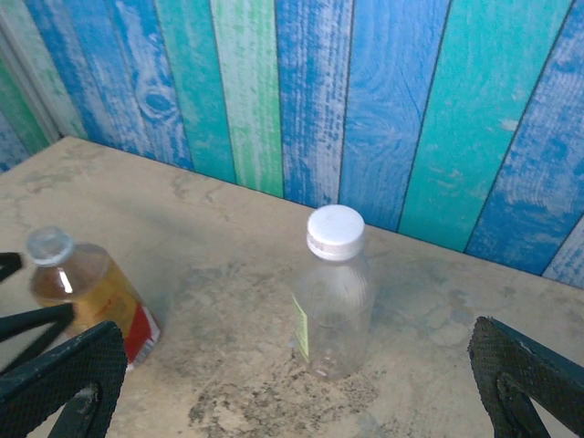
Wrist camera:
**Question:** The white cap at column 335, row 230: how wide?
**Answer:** 38 mm

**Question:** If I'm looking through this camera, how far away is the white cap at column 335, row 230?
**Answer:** 243 mm

